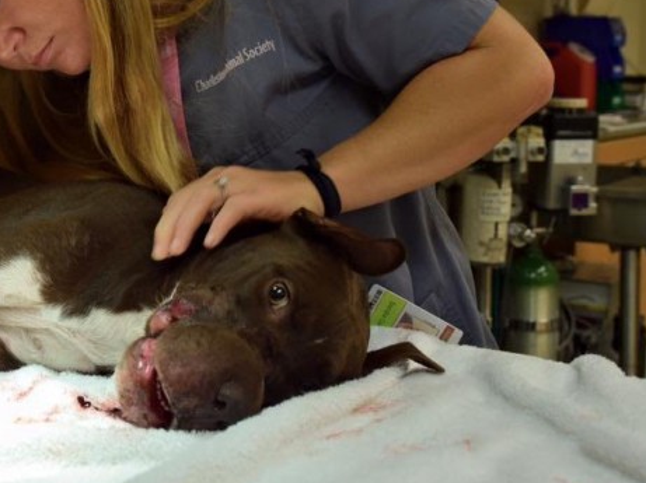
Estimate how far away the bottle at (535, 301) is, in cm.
268.8
